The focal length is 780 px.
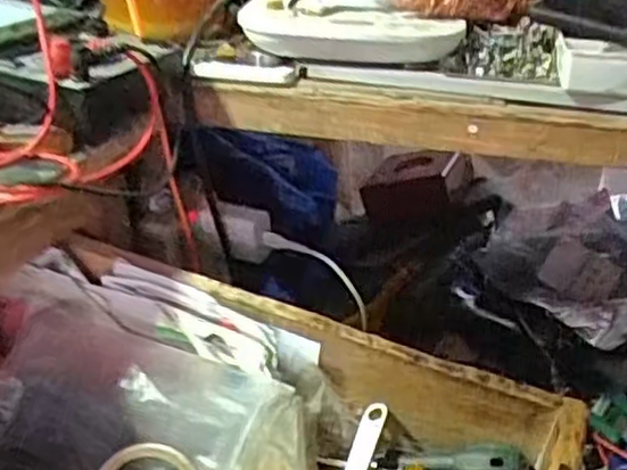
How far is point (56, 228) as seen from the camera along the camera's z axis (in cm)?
54.4

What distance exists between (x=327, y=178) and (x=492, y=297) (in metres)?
0.284

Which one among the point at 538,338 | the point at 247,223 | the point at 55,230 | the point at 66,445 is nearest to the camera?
the point at 66,445

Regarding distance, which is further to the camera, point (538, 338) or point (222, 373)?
point (538, 338)

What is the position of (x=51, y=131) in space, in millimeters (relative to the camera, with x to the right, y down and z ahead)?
(-153, -62, 503)

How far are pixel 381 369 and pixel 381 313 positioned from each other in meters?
0.350

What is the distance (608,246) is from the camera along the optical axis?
2.805 ft

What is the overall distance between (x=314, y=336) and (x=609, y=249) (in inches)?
18.76

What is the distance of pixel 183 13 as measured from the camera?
0.666m

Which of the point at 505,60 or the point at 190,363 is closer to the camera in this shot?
the point at 190,363

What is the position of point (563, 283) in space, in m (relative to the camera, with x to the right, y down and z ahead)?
(0.279, 0.054, 0.843)

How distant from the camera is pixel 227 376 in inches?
19.87

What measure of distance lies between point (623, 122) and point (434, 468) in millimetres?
263

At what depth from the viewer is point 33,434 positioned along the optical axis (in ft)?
1.605

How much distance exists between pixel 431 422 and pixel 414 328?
35.3 cm

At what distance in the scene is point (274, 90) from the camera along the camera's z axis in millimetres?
580

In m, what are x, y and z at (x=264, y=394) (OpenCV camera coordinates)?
(-0.029, 0.100, 0.499)

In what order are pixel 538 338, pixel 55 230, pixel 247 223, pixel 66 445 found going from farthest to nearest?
pixel 538 338 > pixel 247 223 > pixel 55 230 > pixel 66 445

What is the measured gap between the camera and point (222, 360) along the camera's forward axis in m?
0.519

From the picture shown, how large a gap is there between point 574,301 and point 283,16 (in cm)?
44.6

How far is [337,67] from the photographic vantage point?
1.872ft

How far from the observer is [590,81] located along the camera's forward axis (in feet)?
1.665
